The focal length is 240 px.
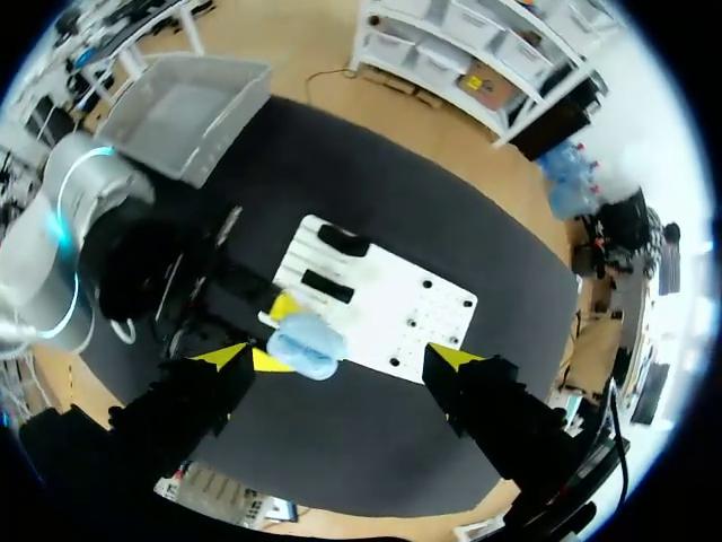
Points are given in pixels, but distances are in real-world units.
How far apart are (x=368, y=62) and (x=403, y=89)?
301mm

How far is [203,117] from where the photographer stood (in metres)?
0.336

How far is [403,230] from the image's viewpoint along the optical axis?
0.348 metres

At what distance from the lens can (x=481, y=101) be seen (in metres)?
1.135

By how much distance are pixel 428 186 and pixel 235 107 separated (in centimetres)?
32.8

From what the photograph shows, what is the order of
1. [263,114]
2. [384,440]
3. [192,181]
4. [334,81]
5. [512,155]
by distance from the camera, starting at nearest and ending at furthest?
[192,181] → [384,440] → [263,114] → [334,81] → [512,155]

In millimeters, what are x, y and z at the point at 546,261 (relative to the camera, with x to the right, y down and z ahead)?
(432, -4, 382)

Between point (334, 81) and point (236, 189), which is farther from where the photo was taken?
point (334, 81)

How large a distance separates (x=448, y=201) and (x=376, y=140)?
0.519ft

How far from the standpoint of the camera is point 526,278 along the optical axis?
1.210ft

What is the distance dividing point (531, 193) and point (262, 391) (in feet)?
6.313

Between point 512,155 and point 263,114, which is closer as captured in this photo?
point 263,114

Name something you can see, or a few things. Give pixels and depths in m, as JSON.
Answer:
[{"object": "case", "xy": [306, 344], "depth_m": 0.142}]

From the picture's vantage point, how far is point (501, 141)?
4.040 feet

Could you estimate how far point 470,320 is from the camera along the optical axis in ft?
1.126

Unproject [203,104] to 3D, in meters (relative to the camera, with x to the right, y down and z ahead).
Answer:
(-0.289, -0.322, 0.338)

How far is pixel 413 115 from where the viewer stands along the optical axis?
1.261 metres

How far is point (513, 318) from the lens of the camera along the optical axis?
0.355m
